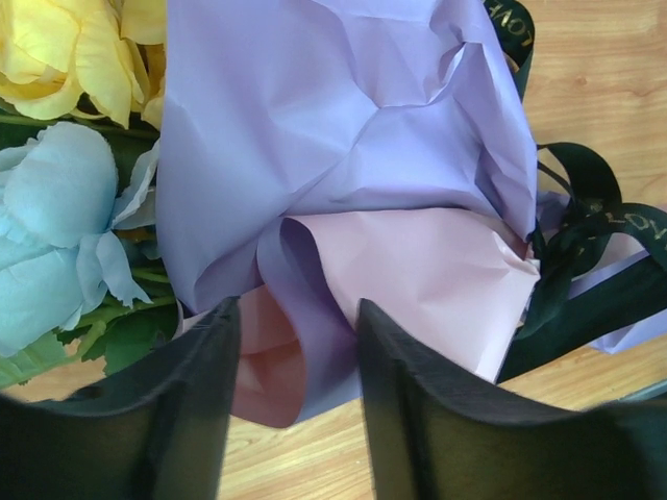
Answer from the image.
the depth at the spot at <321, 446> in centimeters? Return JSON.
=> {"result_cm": 27.8}
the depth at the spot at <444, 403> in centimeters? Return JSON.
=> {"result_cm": 7.0}
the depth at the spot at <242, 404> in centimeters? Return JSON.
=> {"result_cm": 14.9}
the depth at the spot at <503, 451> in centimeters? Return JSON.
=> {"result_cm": 4.9}
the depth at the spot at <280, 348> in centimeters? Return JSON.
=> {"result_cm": 15.3}
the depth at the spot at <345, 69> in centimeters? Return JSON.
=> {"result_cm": 15.2}
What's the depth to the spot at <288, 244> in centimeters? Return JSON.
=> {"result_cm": 16.8}
